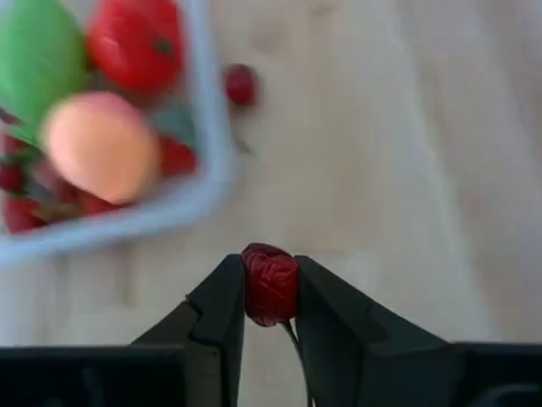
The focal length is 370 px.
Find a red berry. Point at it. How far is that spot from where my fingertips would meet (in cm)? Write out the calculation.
Where the fingertips would meet: at (267, 271), depth ≈ 11.0 cm
Red berry: at (271, 266), depth ≈ 9.6 cm
Forward = object depth − fingertip depth = 9.6 − 11.0 = -1.4 cm
Right of the fingertips ≈ 0.0 cm
Down from the fingertips ≈ -0.4 cm
Straight-line distance = √(forward² + right² + down²) = √((-1.4)² + 0.0² + (-0.4)²) = 1.5 cm
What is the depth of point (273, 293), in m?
0.092
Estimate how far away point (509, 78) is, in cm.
20.1
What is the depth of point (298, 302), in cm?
9.1
